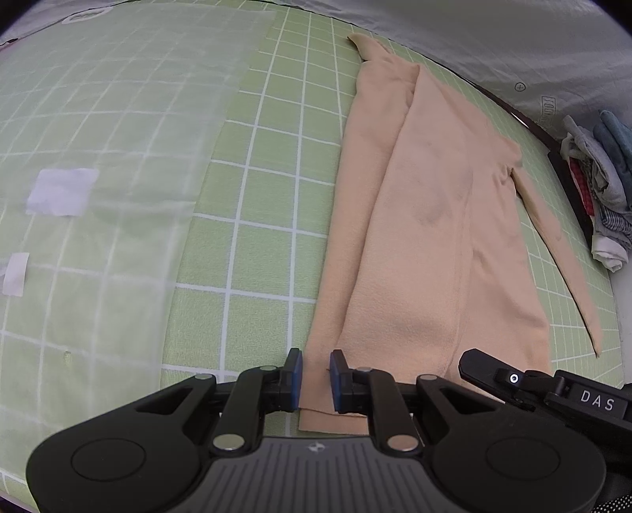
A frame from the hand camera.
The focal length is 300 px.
> Which sits in front relative to the camera, the spot at pixel (431, 121) or the spot at pixel (277, 326)?
The spot at pixel (277, 326).
> Roughly how much farther back than the spot at pixel (201, 339) is the spot at pixel (209, 117)?
4.5 centimetres.
> Report the depth value at the spot at pixel (234, 100).
21.1 centimetres.
> How far does the camera sit from the spot at pixel (241, 409)?
7.4 centimetres.
> what depth is the spot at pixel (183, 187) at
17.2 centimetres.
> Straight-line distance, the spot at pixel (234, 100) to the spot at pixel (431, 121)?
19.9 centimetres.
